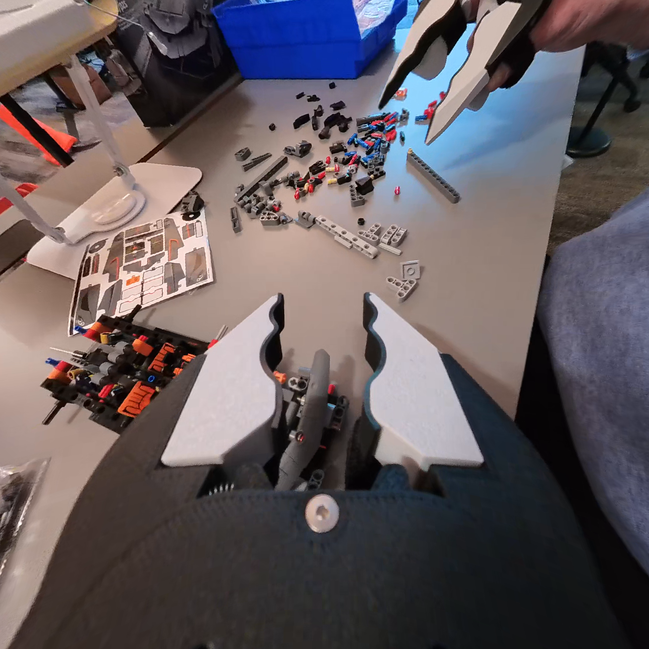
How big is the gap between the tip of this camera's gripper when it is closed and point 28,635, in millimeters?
135

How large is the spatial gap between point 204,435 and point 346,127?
0.46m

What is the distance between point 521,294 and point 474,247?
61mm

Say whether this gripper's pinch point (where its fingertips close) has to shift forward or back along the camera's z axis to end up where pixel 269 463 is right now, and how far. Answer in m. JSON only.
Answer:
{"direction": "forward", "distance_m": 0.028}

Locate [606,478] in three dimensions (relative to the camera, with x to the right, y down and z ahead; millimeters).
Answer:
(166, 90, 160)

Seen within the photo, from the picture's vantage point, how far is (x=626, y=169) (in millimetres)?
1274

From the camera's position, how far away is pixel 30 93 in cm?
343.5

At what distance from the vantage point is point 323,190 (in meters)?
0.34

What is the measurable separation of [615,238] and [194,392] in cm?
29.1

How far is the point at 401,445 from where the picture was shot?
6.5cm

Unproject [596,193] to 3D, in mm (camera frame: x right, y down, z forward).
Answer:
(1234, -595, 1234)

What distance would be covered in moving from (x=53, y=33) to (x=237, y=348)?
1.277 feet

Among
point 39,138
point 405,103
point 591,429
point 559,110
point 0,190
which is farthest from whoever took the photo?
point 39,138

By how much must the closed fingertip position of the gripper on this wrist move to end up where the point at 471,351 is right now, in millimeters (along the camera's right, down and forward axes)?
(111, 35, 54)

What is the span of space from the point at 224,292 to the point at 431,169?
0.27 m

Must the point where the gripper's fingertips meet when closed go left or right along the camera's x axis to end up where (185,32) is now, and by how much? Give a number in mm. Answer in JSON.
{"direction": "left", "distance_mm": 249}

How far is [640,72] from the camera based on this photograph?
1.57 metres

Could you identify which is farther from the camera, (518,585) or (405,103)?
(405,103)

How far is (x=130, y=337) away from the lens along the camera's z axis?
233 mm

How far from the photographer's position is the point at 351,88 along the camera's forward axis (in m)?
0.47

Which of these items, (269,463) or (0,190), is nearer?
(269,463)

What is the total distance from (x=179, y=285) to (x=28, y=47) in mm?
236

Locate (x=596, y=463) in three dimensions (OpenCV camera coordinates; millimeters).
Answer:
(166, 85, 166)

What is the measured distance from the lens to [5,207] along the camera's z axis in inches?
65.05

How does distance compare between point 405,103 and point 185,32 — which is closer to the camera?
point 405,103

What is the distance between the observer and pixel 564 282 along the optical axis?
215 millimetres

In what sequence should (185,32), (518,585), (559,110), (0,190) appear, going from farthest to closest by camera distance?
(185,32) > (559,110) > (0,190) > (518,585)
